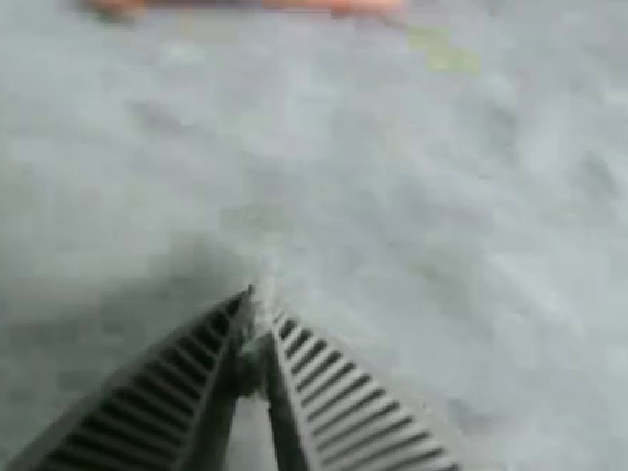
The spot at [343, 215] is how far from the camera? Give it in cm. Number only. 14.5
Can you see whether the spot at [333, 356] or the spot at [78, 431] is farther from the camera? spot at [333, 356]
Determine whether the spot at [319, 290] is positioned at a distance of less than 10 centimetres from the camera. No
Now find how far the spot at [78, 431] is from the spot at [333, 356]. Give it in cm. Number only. 4.2
